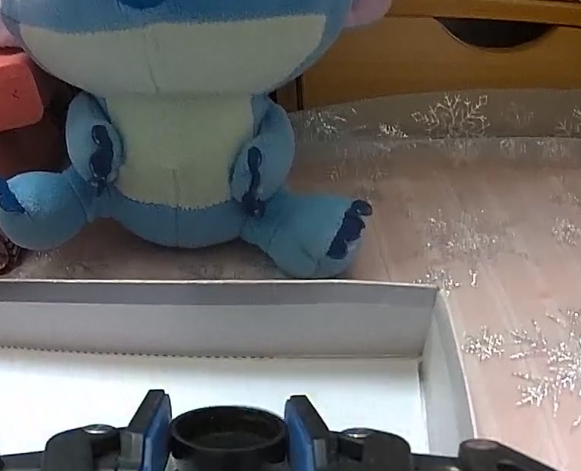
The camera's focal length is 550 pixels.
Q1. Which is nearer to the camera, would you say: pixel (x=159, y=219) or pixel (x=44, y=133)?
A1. pixel (x=159, y=219)

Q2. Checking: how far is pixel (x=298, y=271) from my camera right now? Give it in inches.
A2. ~9.1 inches

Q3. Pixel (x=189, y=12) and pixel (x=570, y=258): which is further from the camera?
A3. pixel (x=570, y=258)

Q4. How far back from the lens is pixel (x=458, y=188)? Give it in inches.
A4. ~11.0 inches

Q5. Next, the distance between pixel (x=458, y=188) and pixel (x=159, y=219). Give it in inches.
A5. ~5.9 inches

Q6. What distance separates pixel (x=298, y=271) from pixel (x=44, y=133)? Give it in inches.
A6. ~5.8 inches

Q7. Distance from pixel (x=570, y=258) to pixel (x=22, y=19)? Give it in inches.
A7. ~10.1 inches

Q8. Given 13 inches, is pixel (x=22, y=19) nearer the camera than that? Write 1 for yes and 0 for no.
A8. 1

